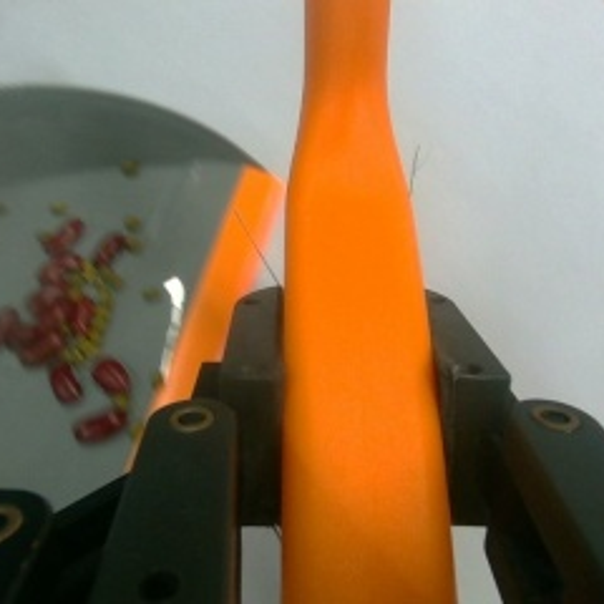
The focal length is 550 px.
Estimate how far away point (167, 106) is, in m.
0.238
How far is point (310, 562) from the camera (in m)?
0.069
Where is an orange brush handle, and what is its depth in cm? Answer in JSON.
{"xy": [363, 504], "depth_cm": 7.1}
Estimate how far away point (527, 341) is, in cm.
19.1
